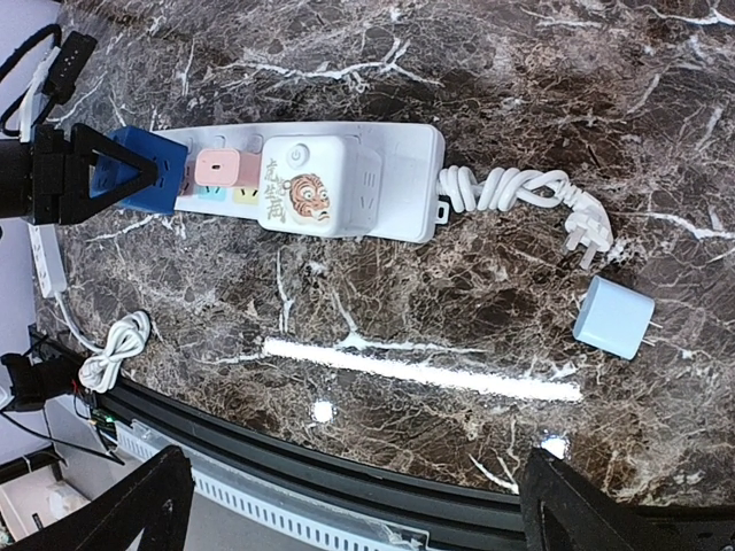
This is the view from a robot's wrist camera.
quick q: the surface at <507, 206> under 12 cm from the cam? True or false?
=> False
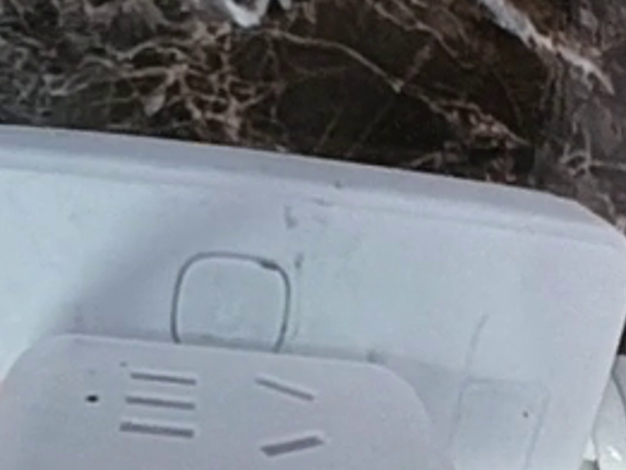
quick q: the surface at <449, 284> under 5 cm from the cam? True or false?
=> False
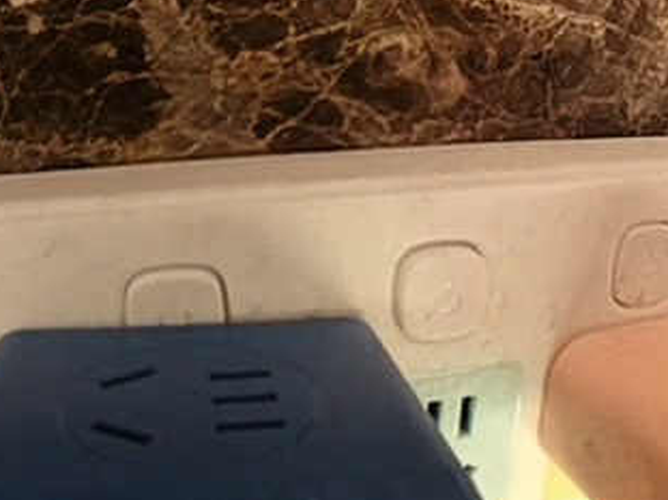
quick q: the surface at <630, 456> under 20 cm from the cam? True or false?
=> True
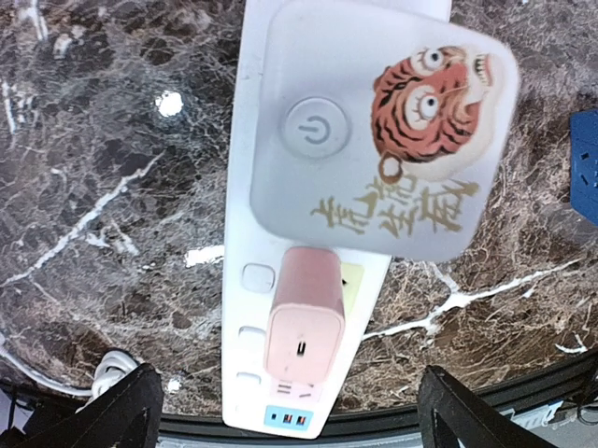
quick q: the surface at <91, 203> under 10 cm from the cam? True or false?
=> False
